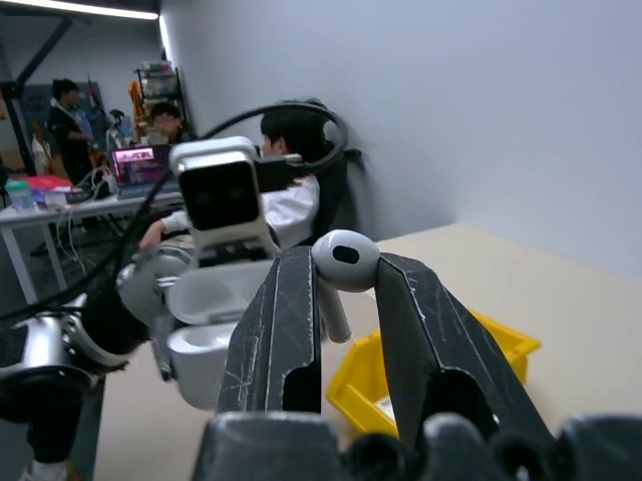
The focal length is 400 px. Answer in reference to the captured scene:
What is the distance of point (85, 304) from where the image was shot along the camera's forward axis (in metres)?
0.32

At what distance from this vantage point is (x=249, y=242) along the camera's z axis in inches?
8.93

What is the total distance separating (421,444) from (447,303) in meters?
0.03

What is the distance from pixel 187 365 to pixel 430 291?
0.10 metres

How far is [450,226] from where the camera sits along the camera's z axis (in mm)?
977

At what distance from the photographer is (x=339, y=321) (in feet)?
0.45

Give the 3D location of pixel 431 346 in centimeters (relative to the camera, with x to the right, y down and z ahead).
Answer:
(1.9, 1.7, 6.3)

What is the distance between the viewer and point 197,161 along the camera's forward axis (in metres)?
0.21

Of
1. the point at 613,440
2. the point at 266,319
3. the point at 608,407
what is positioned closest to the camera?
the point at 613,440

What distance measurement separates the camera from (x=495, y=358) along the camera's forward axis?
0.207 ft

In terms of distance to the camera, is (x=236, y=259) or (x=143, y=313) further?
(x=143, y=313)

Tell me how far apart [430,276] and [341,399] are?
32.4cm

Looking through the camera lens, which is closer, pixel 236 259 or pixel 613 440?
pixel 613 440

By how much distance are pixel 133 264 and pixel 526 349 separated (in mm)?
360

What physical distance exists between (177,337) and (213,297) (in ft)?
0.07

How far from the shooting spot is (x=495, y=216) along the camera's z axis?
2.781 ft

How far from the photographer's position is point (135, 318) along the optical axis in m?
0.31

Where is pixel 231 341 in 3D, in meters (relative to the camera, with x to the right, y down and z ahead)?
(-0.014, 0.017, 0.065)

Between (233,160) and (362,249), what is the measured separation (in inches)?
5.24

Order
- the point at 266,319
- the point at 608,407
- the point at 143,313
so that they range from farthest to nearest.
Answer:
the point at 608,407 > the point at 143,313 > the point at 266,319

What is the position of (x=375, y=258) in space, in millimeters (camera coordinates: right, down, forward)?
(15, 4, 98)

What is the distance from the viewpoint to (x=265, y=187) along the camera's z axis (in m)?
0.23

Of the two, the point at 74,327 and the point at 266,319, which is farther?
the point at 74,327
